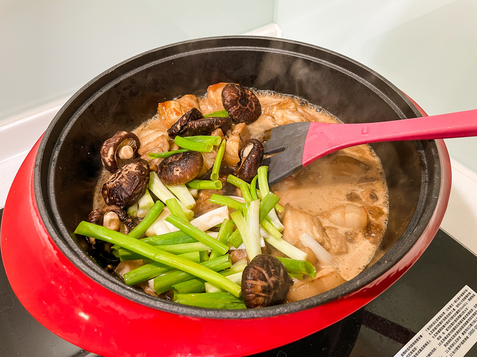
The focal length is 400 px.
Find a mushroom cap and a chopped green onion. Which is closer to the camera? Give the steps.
Mushroom cap: at (264, 282), depth ≈ 23.8 cm
Chopped green onion: at (156, 255), depth ≈ 26.3 cm
Depths: 23.8 < 26.3
Closer: mushroom cap
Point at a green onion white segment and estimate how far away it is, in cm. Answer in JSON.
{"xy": [319, 251], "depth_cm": 29.3}
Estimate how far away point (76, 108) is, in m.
0.32
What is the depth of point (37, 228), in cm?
25.7
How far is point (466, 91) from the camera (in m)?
0.38
